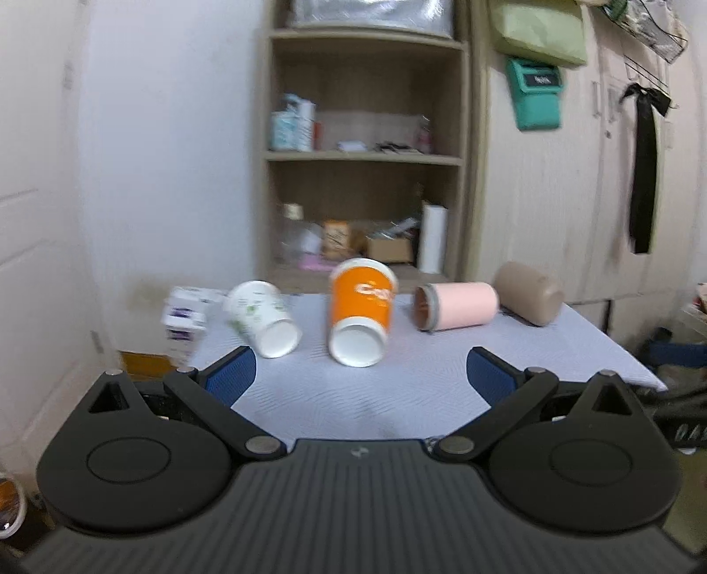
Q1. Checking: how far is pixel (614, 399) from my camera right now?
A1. About 69 mm.

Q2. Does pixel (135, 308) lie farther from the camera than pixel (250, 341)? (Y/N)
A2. Y

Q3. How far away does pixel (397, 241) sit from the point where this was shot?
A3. Roughly 919 mm.

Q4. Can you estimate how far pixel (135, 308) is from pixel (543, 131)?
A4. My estimate is 1560 mm.

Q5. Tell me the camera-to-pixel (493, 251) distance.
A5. It's about 759 mm away.

